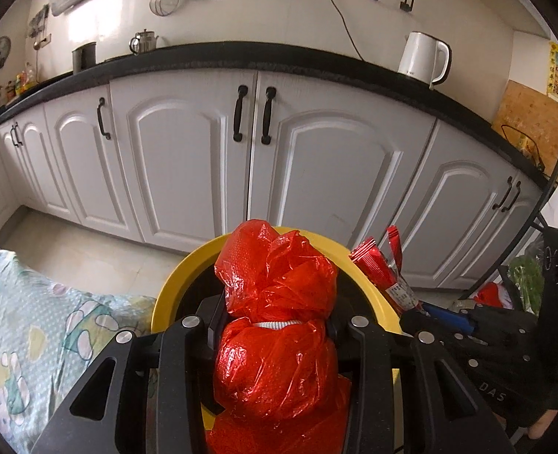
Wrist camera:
the wrapper at (383, 267) range from camera ... 0.144 metres
deeper of the yellow-rimmed trash bin at (173, 282) and the black countertop at (236, 54) ... the black countertop
pixel (270, 73) or the crumpled red plastic bag at (276, 293) in front ... the crumpled red plastic bag at (276, 293)
depth at pixel (277, 309) ... 0.078 metres
